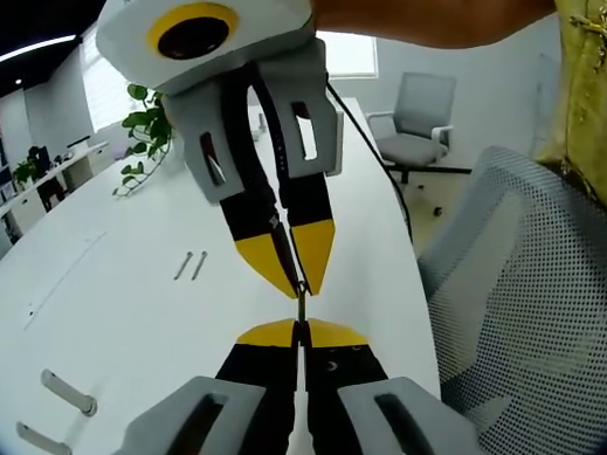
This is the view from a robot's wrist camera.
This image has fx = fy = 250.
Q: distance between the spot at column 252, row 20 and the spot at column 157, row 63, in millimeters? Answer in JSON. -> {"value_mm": 35}
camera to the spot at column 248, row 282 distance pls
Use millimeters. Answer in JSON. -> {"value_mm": 274}
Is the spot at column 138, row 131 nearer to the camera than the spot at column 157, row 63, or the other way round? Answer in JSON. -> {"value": "spot at column 157, row 63"}
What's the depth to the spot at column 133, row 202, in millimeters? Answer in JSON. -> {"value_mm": 503}
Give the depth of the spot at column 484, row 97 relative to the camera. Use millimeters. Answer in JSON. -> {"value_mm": 1590}
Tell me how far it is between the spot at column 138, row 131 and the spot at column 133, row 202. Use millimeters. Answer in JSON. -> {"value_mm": 228}
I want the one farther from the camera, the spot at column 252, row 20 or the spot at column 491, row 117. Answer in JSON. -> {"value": "spot at column 491, row 117"}
